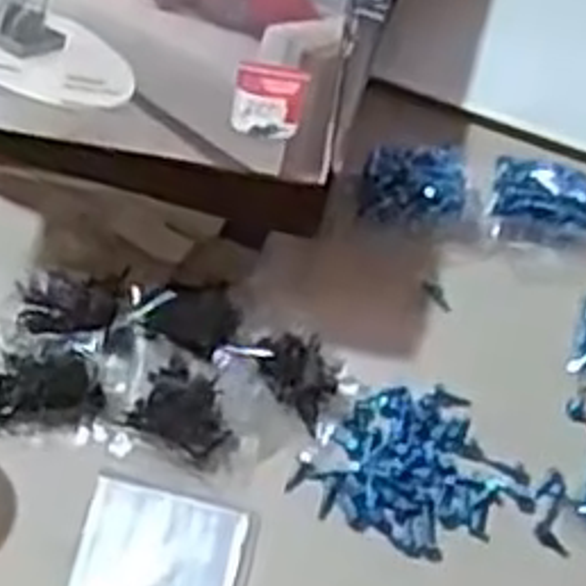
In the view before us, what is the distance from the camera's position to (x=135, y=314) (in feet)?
2.34

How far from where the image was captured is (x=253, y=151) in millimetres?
648

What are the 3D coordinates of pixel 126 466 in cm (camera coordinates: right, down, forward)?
(-9.0, 9.3, 69.2)

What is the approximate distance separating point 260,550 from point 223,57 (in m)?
0.26

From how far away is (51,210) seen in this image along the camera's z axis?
0.71 meters

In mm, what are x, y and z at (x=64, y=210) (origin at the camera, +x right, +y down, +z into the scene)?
(-127, -46, 707)

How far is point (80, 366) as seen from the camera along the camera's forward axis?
2.311ft

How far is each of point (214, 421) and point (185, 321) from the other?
5.8 centimetres

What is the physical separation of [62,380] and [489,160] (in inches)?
11.11

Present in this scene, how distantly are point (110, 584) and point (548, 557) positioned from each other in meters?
0.23

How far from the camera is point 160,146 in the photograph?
25.44 inches

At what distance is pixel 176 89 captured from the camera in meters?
0.67

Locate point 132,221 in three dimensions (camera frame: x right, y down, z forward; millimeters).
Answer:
(-89, -40, 711)

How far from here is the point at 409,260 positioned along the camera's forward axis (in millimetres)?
750

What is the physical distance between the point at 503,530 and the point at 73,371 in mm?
245

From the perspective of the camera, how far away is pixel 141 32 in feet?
2.22

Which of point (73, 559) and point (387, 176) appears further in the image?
point (387, 176)

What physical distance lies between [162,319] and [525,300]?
209mm

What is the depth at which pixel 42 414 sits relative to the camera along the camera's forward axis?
0.70 meters

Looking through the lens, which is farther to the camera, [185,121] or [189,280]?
[189,280]
